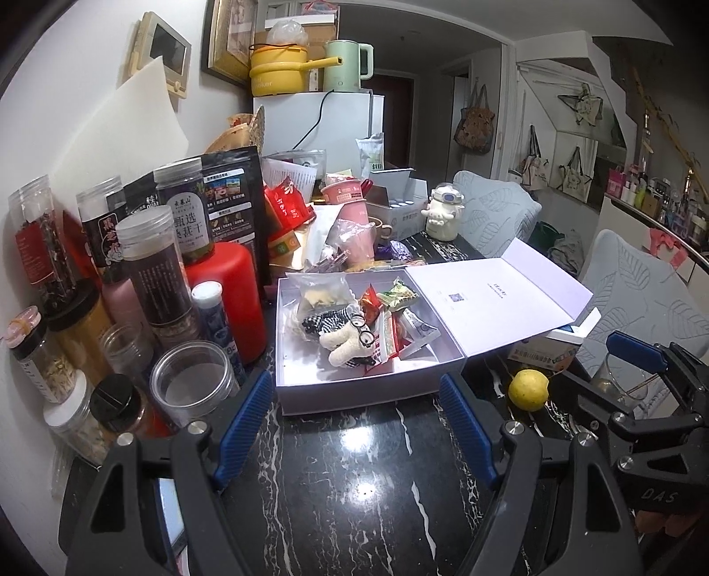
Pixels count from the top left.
### Find the distance between the spot at pixel 290,481 and the camera. Round it.
around 23 cm

### Find the distance between the spot at pixel 504,339 and the camera. Round it.
around 32 cm

### Find the distance between the spot at pixel 338,390 and the camera. Round it.
around 28 cm

### Find the distance between the spot at pixel 414,157 and the camera. Round it.
around 349 cm

### Find the distance between the spot at pixel 154,378 and the camera. Round it.
around 20 cm

